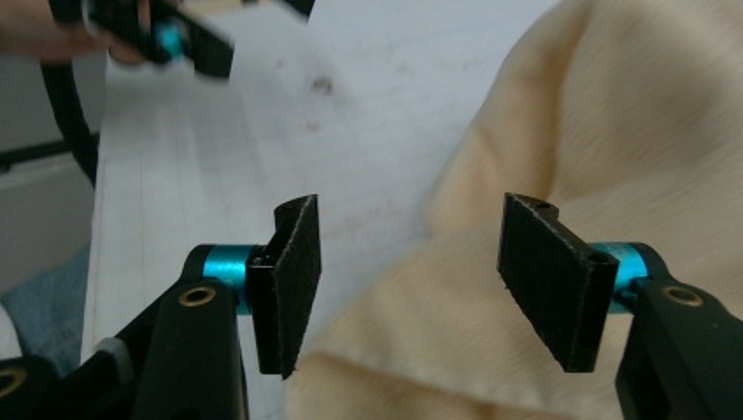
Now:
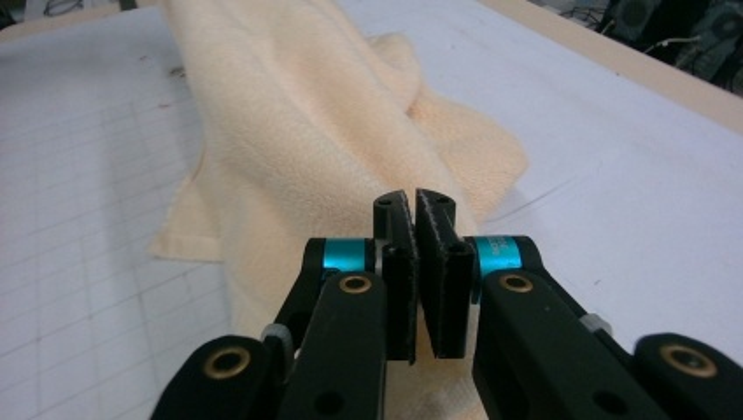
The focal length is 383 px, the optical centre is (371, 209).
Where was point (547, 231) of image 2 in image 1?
out of view
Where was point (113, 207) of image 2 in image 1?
hidden
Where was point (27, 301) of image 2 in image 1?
hidden
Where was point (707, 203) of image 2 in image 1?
out of view
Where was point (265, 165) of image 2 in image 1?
hidden
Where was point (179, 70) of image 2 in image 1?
[323, 84]
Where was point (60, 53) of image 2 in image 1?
hidden
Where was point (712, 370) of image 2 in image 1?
on the gripper
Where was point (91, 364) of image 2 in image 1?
out of view
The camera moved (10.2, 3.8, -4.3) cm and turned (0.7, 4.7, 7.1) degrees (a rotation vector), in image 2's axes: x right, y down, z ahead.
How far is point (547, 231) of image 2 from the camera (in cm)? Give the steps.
Match in image 1: out of view, so can't triangulate
Depth ≈ 22.3 cm
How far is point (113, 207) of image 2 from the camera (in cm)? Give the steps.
Match in image 1: hidden, so can't triangulate
Depth ≈ 24.6 cm
